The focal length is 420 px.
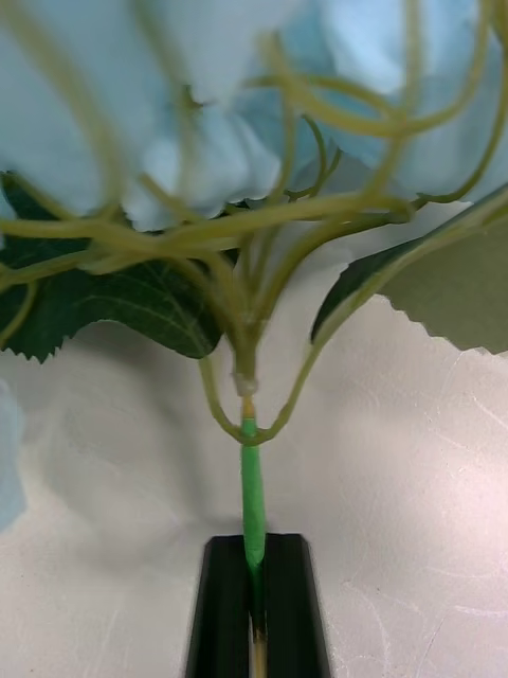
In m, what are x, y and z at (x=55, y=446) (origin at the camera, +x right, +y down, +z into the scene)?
(-0.051, 0.028, 0.110)

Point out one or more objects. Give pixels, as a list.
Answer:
- bloom (212, 127)

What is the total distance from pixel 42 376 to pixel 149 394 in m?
0.029

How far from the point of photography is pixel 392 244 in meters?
0.109

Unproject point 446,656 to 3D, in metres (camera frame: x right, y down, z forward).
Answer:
(0.050, 0.081, 0.105)

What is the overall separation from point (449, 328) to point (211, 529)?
8.1 centimetres

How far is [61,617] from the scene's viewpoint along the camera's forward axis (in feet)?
0.356

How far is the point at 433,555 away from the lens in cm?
10.6

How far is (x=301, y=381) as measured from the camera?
4.27 inches

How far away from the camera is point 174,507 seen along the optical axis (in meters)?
0.108

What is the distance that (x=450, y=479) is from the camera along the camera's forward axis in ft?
0.349

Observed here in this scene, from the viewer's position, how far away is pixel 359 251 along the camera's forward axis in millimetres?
109

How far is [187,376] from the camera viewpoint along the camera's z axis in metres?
0.109

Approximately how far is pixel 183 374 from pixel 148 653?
73 mm
